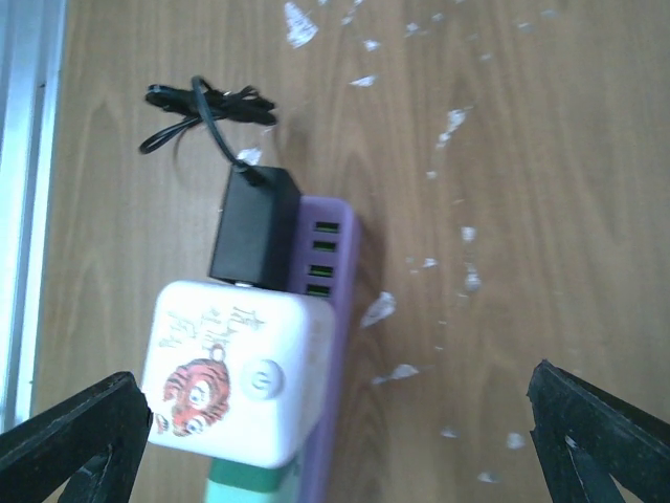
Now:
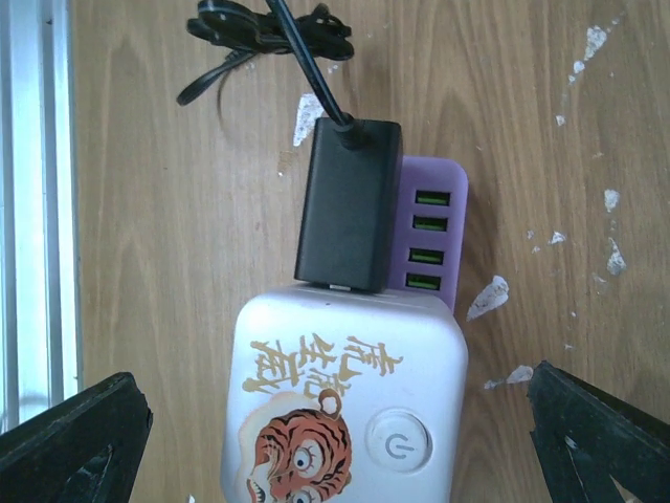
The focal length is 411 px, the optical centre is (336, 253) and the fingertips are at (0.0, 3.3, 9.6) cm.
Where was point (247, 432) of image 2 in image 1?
[159, 378]
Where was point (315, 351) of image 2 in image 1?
[210, 317]
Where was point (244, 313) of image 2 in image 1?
[164, 293]
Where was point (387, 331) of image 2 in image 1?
[259, 303]
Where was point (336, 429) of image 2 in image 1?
[221, 372]
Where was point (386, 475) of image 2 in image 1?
[252, 402]
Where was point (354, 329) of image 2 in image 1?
[237, 302]
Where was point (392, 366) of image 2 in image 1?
[259, 325]
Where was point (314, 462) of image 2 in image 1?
[204, 397]
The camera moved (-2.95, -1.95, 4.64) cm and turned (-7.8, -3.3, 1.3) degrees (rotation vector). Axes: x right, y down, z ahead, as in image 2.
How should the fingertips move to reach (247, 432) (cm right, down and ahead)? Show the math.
Same point in image 1: (159, 378)
Lens distortion: small
Without the rotation = (159, 378) rotated by (7.8, 3.3, -1.3) degrees = (194, 320)
Disparity in y = 320 − 432 = -112 px
Pixels from centre = 320 − 253 = 67 px
Depth = (focal length × move down − pixels from centre × move ahead) / disparity = (411 × (-1.95) − 67 × 4.64) / (-112) = (-801.45 − 310.88) / (-112) = -1112.33 / (-112) = 9.9 cm
Right of the camera = (x − centre x) × depth / focal length = (247 − 336) × 9.9 / 411 = -2.1 cm
Down from the camera = (y − centre y) × depth / focal length = (432 − 253) × 9.9 / 411 = 4.3 cm
Offset = (right, down, depth) − fingertips = (-2.1, 4.3, 9.9) − (0.0, 3.3, 9.6) = (-2.1, 1.0, 0.3) cm
Between the fingers? maybe
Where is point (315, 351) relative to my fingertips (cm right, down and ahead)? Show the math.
Same point in image 1: (210, 317)
Lens distortion: small
Without the rotation = (210, 317) rotated by (7.8, 3.3, -1.3) degrees = (238, 262)
Disparity in y = 262 − 351 = -89 px
Pixels from centre = 262 − 253 = 9 px
Depth = (focal length × move down − pixels from centre × move ahead) / disparity = (411 × (-1.95) − 9 × 4.64) / (-89) = (-801.45 − 41.76) / (-89) = -843.21 / (-89) = 9.5 cm
Right of the camera = (x − centre x) × depth / focal length = (315 − 336) × 9.5 / 411 = -0.5 cm
Down from the camera = (y − centre y) × depth / focal length = (351 − 253) × 9.5 / 411 = 2.3 cm
Offset = (right, down, depth) − fingertips = (-0.5, 2.3, 9.5) − (0.0, 3.3, 9.6) = (-0.5, -1.0, -0.1) cm
Between the fingers? yes
